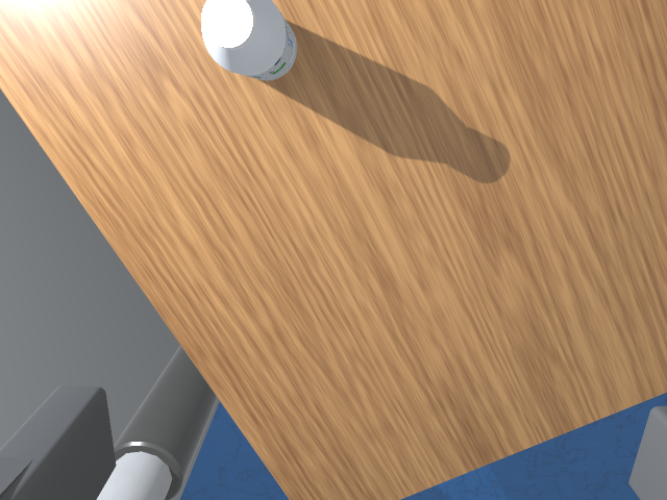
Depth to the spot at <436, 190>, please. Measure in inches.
17.6 in.
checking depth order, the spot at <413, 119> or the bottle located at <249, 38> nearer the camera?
The bottle located at <249, 38>.
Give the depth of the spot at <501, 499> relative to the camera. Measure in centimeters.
147.4 cm.
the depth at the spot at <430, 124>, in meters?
0.430 m.
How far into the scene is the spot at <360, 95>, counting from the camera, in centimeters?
42.3 cm.
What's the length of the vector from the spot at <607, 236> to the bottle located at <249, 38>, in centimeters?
38.1 cm.
